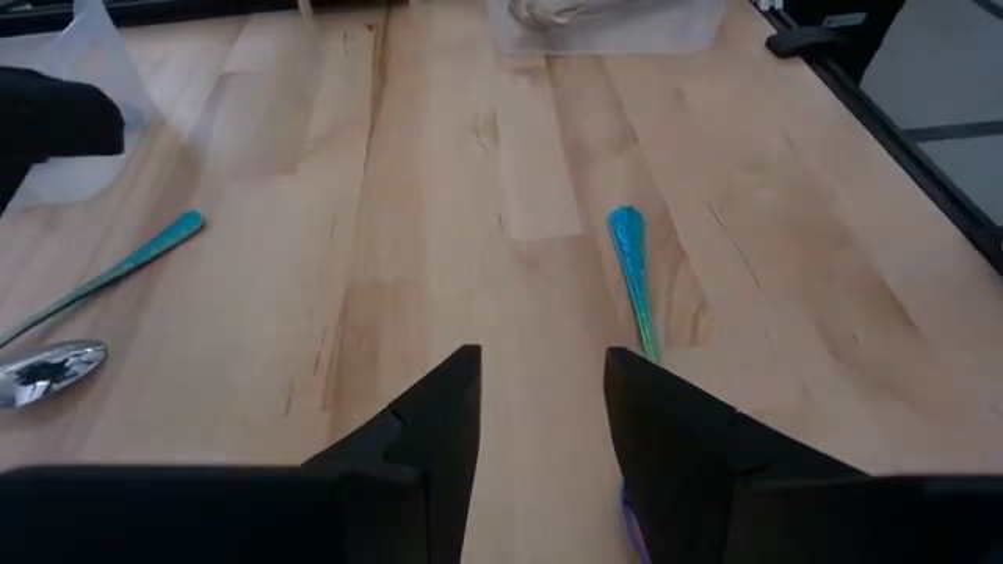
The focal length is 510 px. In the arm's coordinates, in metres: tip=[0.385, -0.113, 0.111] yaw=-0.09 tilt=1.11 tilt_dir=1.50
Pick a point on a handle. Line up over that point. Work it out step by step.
Handle: pixel (185, 226)
Going straight down, the gripper lands at: (547, 541)
Error right in the image ≈ -0.214 m
Error up in the image ≈ 0.181 m
Image right, in the arm's axes = (cos(yaw), sin(yaw)) = (cos(-0.09), sin(-0.09)) = (0.996, -0.090)
Image up, in the arm's axes = (-sin(yaw), cos(yaw)) = (0.090, 0.996)
Move = error right · image right + error up · image up = -0.214 · (0.996, -0.090) + 0.181 · (0.090, 0.996) = (-0.197, 0.200) m
New position = tip + move = (0.385, -0.113) + (-0.197, 0.200) = (0.188, 0.087) m
Length of the move = √((-0.197)² + 0.200²) = 0.281 m
Lined up already (within 0.02 m)? 0.281 ≥ 0.02, so no
